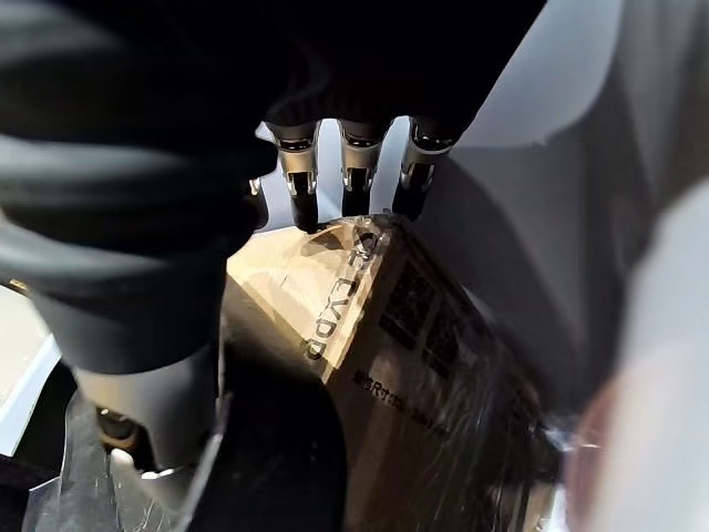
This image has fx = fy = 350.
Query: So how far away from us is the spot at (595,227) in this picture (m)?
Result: around 0.179 metres
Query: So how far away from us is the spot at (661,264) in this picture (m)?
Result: around 0.163 metres
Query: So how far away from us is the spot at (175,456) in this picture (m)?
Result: around 0.078 metres
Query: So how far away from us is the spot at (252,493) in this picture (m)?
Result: around 0.070 metres
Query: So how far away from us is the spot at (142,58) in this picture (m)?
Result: around 0.041 metres
